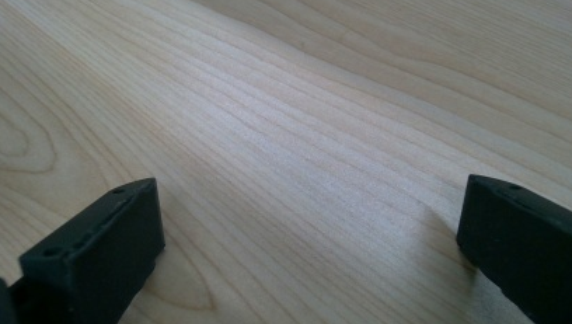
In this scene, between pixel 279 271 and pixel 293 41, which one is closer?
pixel 279 271

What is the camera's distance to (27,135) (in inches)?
4.36

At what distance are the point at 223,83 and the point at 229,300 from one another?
0.08 m

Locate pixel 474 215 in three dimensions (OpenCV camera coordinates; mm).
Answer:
(47, 13, 77)

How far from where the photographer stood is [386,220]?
97 millimetres

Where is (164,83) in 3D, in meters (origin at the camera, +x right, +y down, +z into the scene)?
(-0.049, -0.032, 0.123)

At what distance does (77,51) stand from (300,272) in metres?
0.13

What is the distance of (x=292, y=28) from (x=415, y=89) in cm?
6.0

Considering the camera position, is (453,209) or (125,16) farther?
(125,16)

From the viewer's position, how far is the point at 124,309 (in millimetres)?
64

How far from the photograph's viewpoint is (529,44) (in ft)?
0.44

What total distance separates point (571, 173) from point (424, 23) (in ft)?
0.28

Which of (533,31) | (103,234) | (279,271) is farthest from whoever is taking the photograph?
(533,31)

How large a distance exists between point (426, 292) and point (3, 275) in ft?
0.40

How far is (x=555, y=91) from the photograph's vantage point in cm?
12.2

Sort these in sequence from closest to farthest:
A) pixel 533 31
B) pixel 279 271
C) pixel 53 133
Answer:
pixel 279 271 < pixel 53 133 < pixel 533 31

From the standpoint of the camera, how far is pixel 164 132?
0.367ft

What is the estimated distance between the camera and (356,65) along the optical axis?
0.419 feet

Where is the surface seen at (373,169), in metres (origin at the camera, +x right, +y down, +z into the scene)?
(0.030, 0.002, 0.106)

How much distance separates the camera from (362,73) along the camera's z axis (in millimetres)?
126

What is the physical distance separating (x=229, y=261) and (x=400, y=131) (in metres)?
0.07

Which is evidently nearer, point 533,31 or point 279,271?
point 279,271

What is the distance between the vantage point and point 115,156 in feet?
0.35
